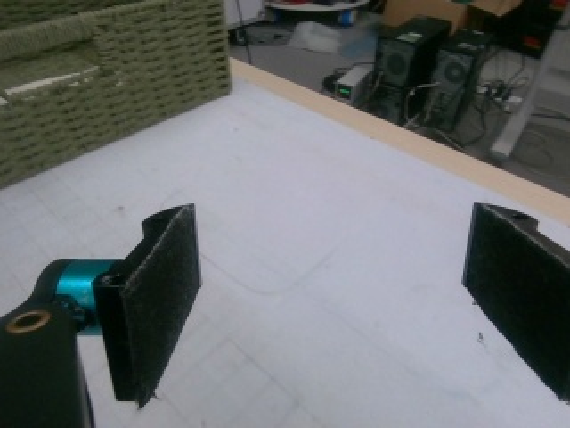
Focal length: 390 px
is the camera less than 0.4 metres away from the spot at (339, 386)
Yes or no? Yes.
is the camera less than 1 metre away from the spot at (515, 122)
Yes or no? No.
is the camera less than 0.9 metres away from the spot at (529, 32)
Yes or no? No.
